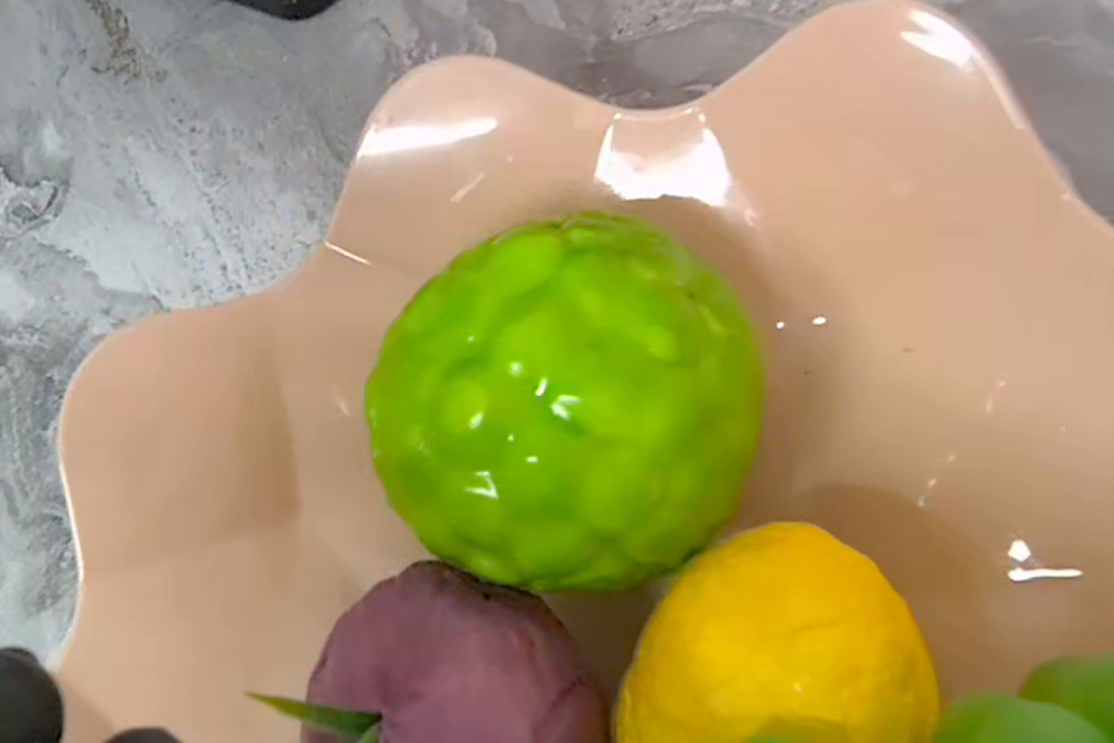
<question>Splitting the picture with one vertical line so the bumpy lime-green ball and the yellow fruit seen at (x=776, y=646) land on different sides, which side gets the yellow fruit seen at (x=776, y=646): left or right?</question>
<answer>right</answer>
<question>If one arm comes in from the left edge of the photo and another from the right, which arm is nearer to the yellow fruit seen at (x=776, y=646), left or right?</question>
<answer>right</answer>
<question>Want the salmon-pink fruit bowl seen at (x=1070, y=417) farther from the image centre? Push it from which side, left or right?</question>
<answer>left</answer>
